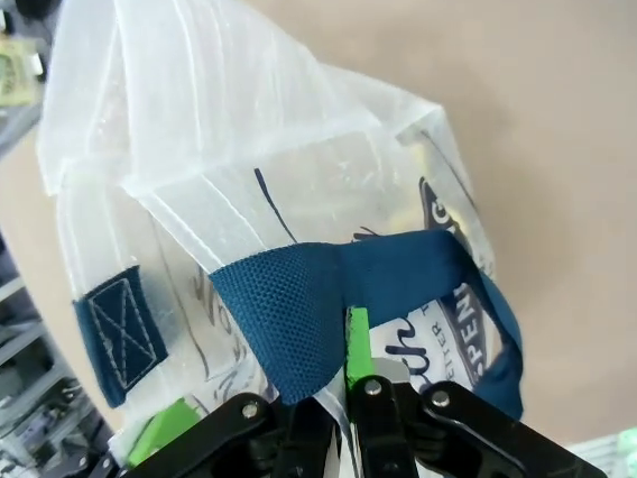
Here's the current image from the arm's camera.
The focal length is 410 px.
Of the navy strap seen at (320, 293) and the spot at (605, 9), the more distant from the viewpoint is the spot at (605, 9).
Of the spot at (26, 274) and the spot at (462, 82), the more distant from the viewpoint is the spot at (26, 274).
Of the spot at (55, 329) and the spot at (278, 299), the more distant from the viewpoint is the spot at (55, 329).
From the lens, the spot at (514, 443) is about 7.8 cm away.
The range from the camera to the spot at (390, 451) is 8.2 cm.
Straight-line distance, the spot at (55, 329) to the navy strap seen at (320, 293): 60.6 cm.
